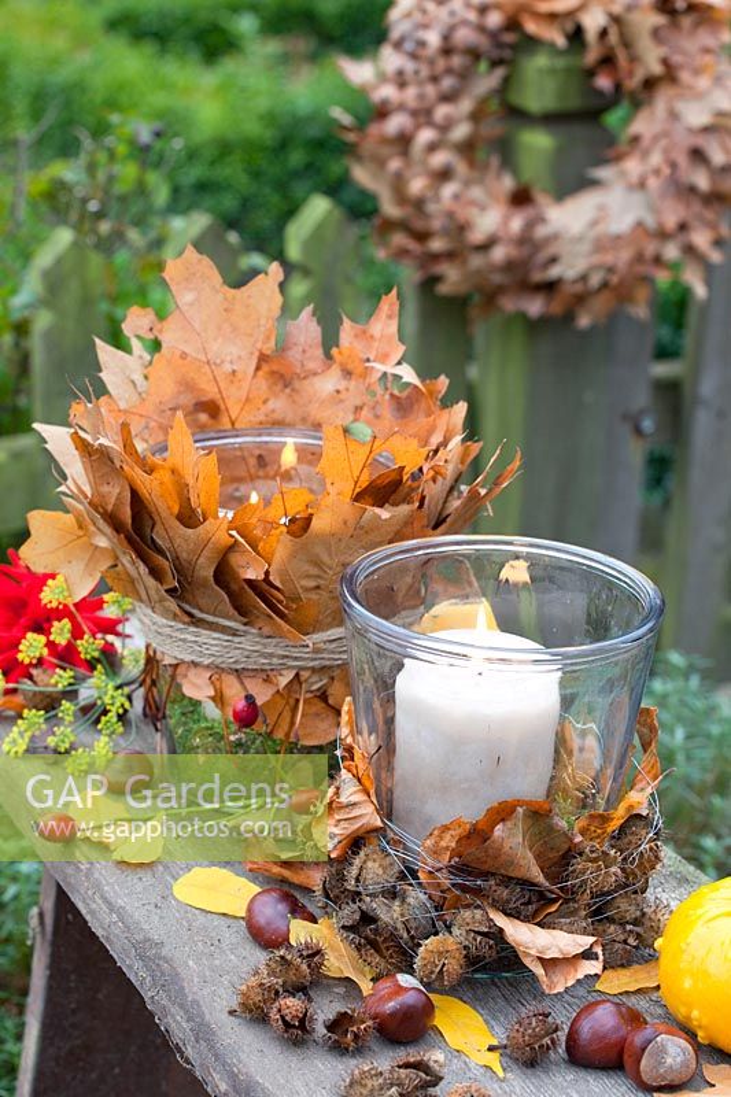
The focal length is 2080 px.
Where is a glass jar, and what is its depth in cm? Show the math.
Pixel: (495, 673)
Endpoints: (353, 690), (652, 654)
Apparent size = √((652 - 353)² + (690 - 654)²) = 301 px
Physical size ≈ 13.8 cm
Distance = focal length × physical size / apparent size = 2080 × 13.8 / 301 = 95.4 cm
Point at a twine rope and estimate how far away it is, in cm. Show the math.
Pixel: (240, 643)
Endpoints: (141, 630), (344, 657)
Apparent size = √((344 - 141)² + (657 - 630)²) = 205 px
Physical size ≈ 10.1 cm
Distance = focal length × physical size / apparent size = 2080 × 10.1 / 205 = 102.5 cm
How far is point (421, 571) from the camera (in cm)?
100.4
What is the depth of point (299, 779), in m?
1.060
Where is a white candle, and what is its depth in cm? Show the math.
Pixel: (471, 735)
Endpoints: (405, 828), (534, 645)
Apparent size = √((534 - 405)² + (828 - 645)²) = 224 px
Physical size ≈ 10.1 cm
Distance = focal length × physical size / apparent size = 2080 × 10.1 / 224 = 93.8 cm
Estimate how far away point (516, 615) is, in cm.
102.3
